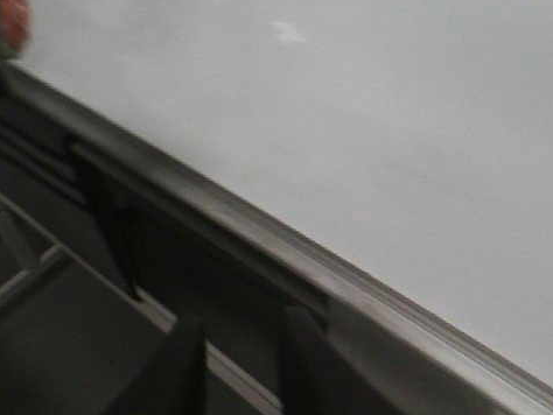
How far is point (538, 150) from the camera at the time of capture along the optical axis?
231mm

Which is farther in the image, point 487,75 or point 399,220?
point 399,220

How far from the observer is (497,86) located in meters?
0.24

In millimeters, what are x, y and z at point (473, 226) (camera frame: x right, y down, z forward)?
(83, 8, 247)

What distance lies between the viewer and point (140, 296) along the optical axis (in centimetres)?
71.9

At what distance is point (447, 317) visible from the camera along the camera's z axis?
25.8cm

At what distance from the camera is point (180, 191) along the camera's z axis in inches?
12.75

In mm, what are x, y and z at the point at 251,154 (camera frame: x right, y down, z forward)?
(-13, -28, 303)

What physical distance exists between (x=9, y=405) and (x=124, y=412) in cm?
124.2

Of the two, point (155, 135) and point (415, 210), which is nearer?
point (415, 210)

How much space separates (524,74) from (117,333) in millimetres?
1148

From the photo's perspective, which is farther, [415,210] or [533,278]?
[415,210]

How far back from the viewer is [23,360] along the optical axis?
1.20 m

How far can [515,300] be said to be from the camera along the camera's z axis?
24.2 cm

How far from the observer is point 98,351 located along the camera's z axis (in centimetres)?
121.3

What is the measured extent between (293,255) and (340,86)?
0.09 metres

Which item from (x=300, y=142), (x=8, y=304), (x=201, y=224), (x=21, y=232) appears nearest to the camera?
(x=300, y=142)

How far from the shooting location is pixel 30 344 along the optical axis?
122.5 centimetres

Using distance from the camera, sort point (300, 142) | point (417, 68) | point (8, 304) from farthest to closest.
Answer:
point (8, 304)
point (300, 142)
point (417, 68)

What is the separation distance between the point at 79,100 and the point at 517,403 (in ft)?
0.99

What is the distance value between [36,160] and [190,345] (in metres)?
0.57

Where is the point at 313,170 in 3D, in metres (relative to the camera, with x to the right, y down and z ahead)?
(0.018, -0.018, 0.284)

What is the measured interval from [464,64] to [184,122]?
155mm
